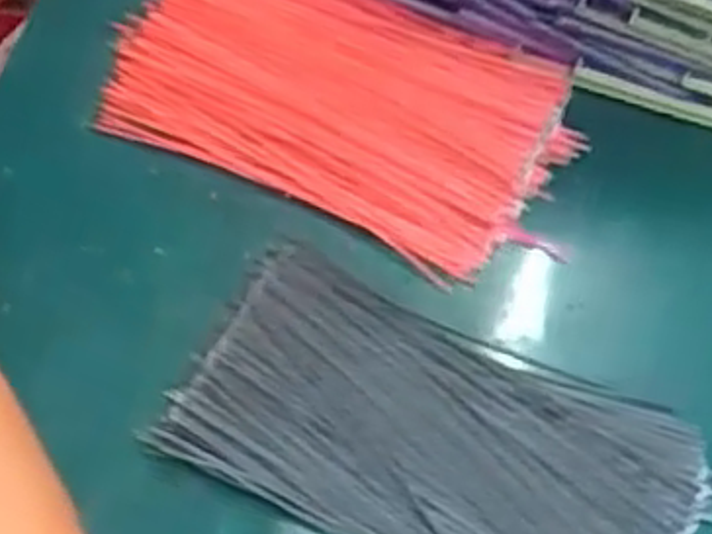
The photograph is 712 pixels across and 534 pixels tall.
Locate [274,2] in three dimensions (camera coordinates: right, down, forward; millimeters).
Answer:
(-37, -119, 545)

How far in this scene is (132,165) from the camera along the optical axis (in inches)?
19.69

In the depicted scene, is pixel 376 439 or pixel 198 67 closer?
pixel 376 439

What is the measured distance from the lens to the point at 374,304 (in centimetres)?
47.7

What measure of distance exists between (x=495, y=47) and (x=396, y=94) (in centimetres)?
7.2

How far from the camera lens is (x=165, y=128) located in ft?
1.663

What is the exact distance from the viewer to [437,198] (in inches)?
20.10

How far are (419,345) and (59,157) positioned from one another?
168 mm

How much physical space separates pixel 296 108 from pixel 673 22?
0.169m

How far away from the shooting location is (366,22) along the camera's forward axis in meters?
0.555

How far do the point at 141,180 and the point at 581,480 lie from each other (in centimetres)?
21.1

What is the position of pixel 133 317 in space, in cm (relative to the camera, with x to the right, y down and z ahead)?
(-8.6, 2.0, 45.9)

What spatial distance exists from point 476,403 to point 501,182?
0.108m

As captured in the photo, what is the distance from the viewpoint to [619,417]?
18.14 inches

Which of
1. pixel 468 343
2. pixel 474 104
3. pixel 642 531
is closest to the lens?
pixel 642 531

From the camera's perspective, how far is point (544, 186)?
1.765ft

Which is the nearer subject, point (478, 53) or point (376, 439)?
point (376, 439)

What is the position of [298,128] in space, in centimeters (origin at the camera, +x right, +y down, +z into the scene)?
(-2.5, -5.9, 51.5)

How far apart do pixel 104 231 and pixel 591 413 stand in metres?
0.202

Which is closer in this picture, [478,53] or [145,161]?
[145,161]

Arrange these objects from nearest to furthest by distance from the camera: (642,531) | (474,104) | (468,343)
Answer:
(642,531) → (468,343) → (474,104)

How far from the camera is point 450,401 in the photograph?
1.472 feet

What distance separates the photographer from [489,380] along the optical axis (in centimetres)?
46.2
